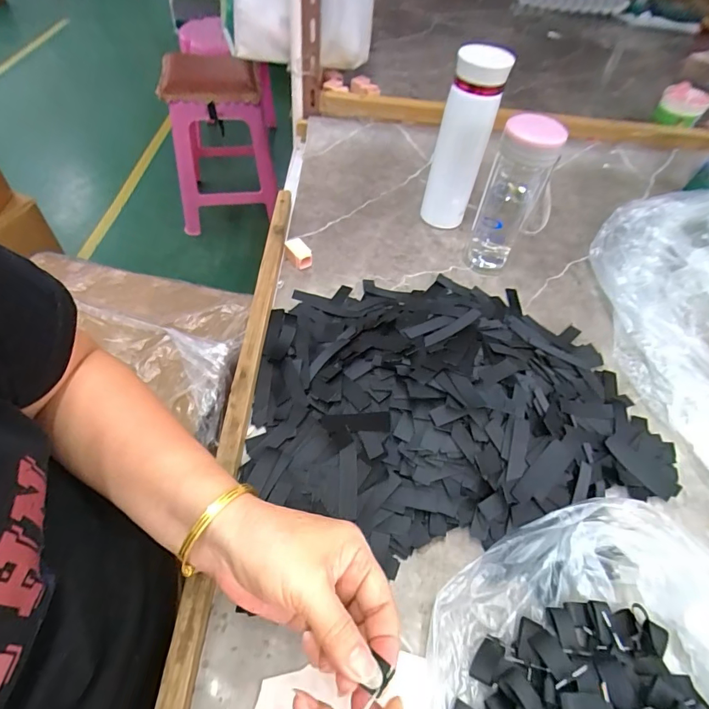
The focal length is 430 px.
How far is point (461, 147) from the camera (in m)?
0.553
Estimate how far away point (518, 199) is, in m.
0.510
